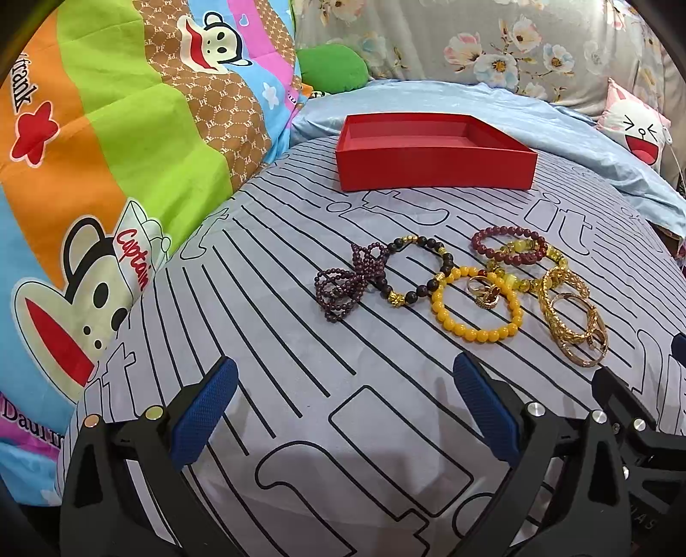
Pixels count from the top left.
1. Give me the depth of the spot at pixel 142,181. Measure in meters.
0.238 m
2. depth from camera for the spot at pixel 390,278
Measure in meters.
0.187 m
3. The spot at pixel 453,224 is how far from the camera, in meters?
0.220 m
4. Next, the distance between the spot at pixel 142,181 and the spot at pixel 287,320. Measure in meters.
0.264 m
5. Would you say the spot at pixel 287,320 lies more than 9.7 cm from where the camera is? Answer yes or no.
Yes
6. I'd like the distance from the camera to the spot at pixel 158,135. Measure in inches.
9.5 in
